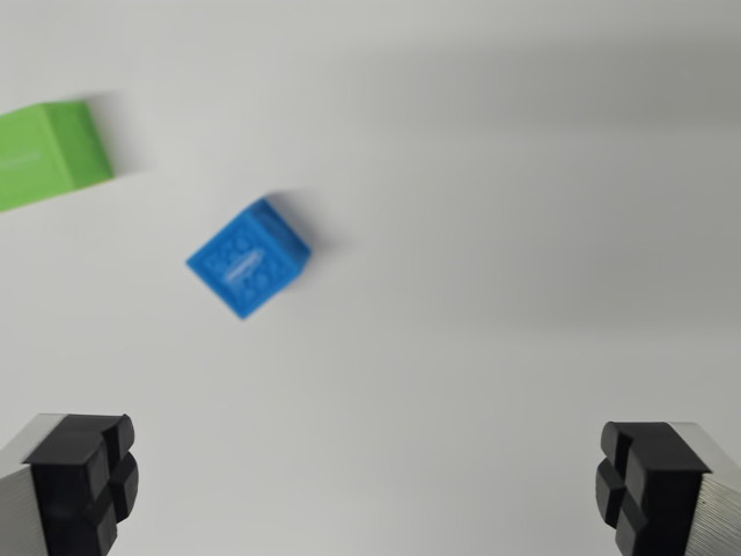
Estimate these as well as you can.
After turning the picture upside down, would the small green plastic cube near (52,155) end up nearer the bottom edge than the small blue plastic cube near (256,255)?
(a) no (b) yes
(b)
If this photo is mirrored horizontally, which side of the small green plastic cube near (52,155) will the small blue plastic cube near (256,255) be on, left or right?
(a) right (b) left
(b)
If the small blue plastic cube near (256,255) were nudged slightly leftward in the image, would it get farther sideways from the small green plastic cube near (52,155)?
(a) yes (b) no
(b)
